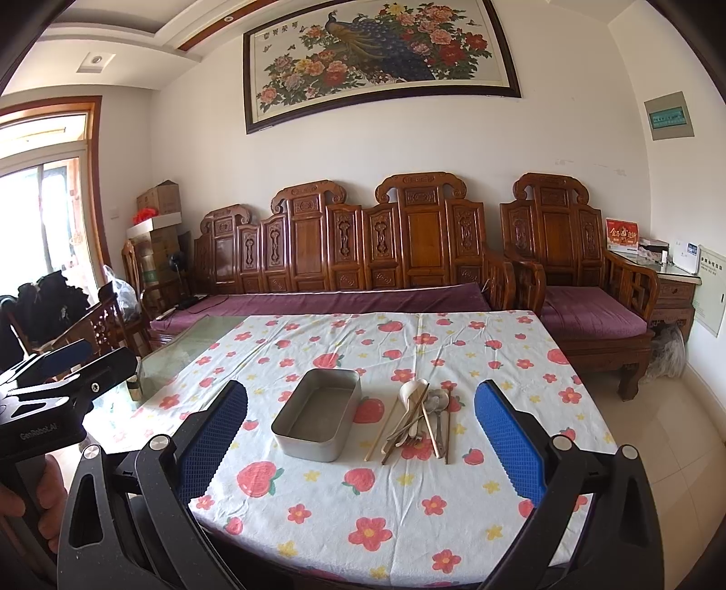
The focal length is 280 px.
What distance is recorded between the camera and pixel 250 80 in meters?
1.398

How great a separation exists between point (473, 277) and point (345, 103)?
1294mm

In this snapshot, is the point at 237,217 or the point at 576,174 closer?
the point at 576,174

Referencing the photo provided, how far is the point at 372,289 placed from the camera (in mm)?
1605

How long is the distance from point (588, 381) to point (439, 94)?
1656 mm

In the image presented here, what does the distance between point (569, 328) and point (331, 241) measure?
133.5 centimetres

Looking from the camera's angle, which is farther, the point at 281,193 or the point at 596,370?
the point at 281,193

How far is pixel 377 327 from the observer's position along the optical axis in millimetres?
879

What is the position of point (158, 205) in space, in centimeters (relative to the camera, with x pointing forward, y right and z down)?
(169.8, -162.4, -80.8)

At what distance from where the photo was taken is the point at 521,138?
3.953 feet

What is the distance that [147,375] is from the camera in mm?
703

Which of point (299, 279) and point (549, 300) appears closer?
point (549, 300)

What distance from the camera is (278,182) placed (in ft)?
5.477

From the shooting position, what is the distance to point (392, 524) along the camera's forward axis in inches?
11.51

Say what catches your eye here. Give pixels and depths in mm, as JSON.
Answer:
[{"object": "utensils", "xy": [432, 430], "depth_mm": 455}, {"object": "metal spoon", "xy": [438, 402], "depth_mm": 496}, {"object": "pale spoon", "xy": [415, 388], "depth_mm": 526}]

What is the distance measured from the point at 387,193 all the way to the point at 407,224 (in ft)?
0.723

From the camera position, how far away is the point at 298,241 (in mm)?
1691

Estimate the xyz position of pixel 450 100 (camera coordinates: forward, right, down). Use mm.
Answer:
(1236, 514, -1187)
